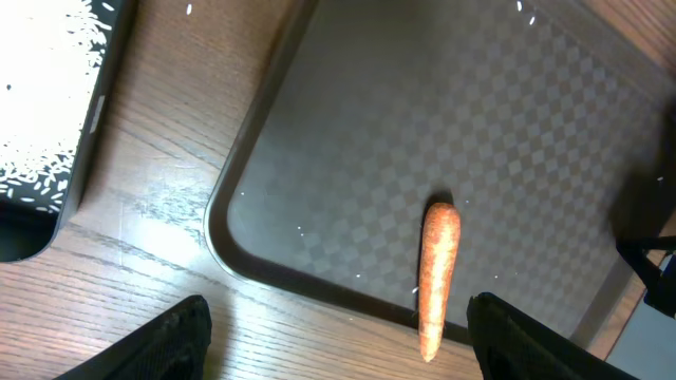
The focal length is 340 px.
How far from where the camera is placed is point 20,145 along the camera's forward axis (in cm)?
20.6

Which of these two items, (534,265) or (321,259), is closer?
(321,259)

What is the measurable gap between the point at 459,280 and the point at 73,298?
30.6cm

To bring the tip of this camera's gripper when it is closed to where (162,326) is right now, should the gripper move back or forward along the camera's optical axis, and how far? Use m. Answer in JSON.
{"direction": "back", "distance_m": 0.023}

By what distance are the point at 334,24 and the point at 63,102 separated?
17.8 centimetres

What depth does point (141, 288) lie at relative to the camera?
0.807ft

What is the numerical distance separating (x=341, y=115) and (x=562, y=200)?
230mm

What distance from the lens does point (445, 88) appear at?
0.27 m

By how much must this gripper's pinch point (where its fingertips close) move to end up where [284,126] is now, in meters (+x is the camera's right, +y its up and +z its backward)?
(-0.039, 0.080, -0.149)

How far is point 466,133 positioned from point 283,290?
19.5 cm

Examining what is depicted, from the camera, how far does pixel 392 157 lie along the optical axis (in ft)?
0.89

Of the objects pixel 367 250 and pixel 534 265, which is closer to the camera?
pixel 367 250

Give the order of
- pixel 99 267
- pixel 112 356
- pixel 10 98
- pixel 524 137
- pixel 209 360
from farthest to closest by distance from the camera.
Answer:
pixel 524 137, pixel 209 360, pixel 99 267, pixel 10 98, pixel 112 356

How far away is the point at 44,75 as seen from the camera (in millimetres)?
201

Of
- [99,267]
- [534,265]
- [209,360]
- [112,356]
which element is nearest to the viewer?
[112,356]

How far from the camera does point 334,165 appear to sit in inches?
10.23

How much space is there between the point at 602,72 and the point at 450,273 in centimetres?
22.4

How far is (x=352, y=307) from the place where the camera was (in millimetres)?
292

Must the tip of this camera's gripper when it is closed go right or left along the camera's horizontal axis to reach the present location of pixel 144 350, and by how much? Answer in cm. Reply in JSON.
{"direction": "left", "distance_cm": 3.6}

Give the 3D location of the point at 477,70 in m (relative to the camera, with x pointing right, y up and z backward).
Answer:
(0.109, 0.096, -0.271)

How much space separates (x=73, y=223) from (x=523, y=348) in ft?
0.88

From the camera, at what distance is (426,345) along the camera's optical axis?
1.014ft

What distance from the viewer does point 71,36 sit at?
20.0 cm

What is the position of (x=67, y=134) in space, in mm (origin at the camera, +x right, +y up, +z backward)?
(-169, 35, -210)

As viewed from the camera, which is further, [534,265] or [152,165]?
[534,265]

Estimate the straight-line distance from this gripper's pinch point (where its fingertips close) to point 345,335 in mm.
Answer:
223

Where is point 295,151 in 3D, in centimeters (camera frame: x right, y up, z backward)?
(-3.3, 2.9, -25.0)
